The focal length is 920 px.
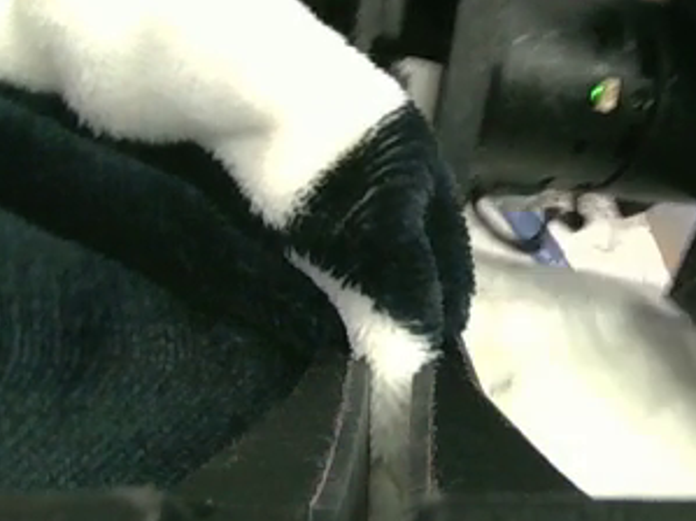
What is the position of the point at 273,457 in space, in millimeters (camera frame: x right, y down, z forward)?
(-7, 19, 90)

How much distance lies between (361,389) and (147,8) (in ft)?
0.19

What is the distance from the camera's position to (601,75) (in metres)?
0.21

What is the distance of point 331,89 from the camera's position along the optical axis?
12.2 cm

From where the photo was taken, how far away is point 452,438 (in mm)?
93

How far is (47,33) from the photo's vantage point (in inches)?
4.99

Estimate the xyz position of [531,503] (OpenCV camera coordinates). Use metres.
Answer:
(0.007, 0.009, 0.033)

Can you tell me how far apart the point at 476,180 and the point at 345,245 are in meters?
0.10

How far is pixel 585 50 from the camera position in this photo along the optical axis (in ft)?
0.67

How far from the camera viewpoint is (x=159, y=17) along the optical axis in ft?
0.40

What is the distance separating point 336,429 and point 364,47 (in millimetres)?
101

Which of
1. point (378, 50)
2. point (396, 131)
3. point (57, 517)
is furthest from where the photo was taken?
point (378, 50)

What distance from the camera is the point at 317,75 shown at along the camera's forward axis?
122 millimetres

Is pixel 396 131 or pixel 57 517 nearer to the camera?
pixel 57 517

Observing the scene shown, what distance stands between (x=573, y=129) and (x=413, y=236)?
102 mm

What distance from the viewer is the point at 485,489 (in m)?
0.08

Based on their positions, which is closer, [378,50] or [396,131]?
[396,131]

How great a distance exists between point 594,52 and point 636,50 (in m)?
0.01

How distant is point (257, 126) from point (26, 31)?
34mm

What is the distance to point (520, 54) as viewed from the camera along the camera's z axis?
0.640 feet

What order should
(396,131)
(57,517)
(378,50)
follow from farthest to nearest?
(378,50), (396,131), (57,517)

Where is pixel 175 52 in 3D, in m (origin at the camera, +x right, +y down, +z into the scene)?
(-0.023, -0.028, 0.123)
